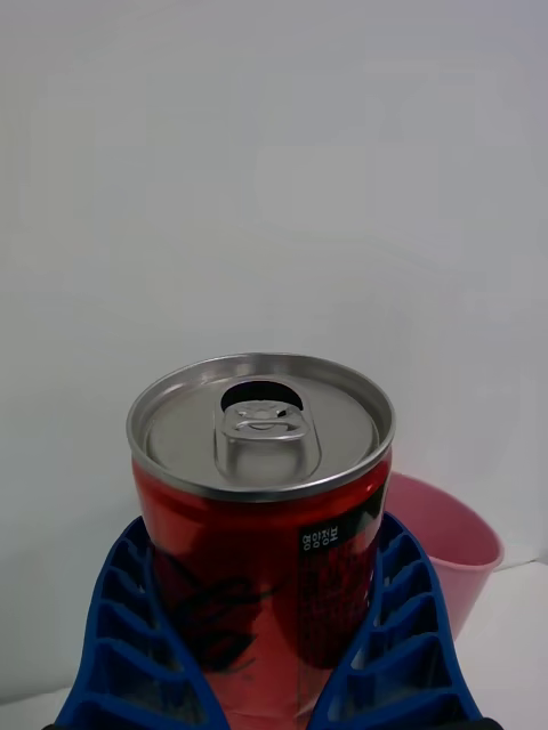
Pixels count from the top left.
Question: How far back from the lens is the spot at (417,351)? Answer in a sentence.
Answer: In this image, the depth of the spot at (417,351) is roughly 49.6 cm.

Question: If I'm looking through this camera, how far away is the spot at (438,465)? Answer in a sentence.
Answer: The depth of the spot at (438,465) is 58.5 cm.

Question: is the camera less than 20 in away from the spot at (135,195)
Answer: Yes

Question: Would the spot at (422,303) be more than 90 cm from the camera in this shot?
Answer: No

